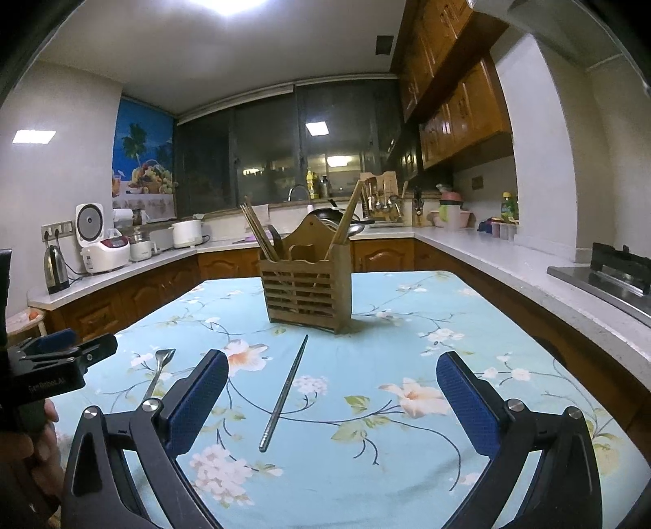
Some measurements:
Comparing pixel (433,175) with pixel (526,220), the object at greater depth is pixel (433,175).
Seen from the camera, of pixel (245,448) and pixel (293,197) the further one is pixel (293,197).
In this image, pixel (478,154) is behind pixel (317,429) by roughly 90.6 centimetres.
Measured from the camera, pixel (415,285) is 58.1 centimetres away.
